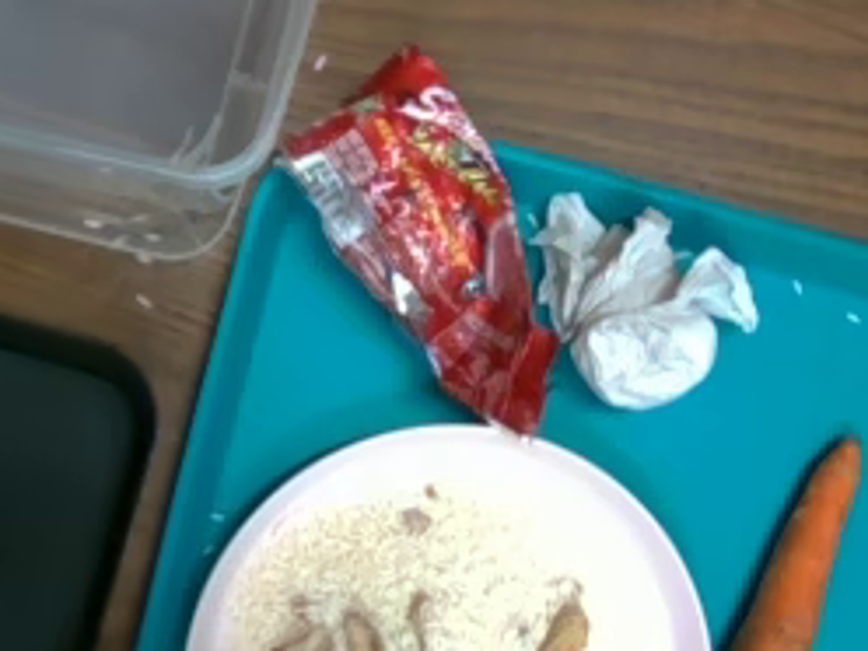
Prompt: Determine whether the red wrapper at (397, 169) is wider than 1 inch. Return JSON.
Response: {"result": true}

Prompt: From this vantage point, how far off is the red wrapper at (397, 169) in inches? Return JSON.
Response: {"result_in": 15.1}

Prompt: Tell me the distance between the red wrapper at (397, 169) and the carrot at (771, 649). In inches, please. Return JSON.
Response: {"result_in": 8.4}

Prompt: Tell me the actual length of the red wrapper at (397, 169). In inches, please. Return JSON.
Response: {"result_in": 4.8}

